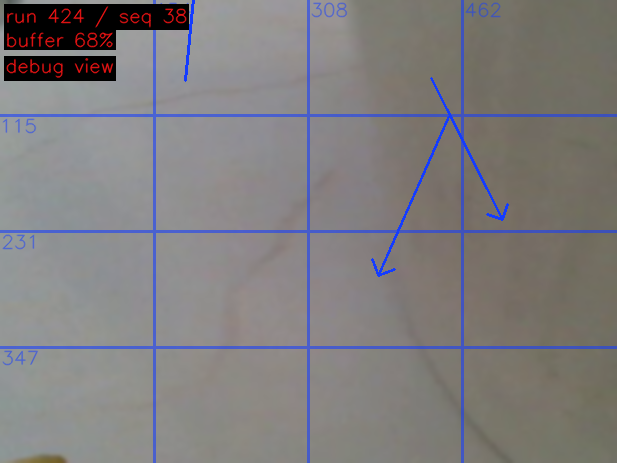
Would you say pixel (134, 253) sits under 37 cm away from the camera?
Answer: Yes.
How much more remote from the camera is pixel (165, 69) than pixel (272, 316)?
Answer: About 10.2 cm.
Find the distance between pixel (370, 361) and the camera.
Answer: About 17.8 cm.
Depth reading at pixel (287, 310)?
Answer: About 19.5 cm.
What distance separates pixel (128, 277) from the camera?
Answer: About 21.6 cm.
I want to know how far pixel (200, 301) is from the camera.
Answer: About 20.4 cm.
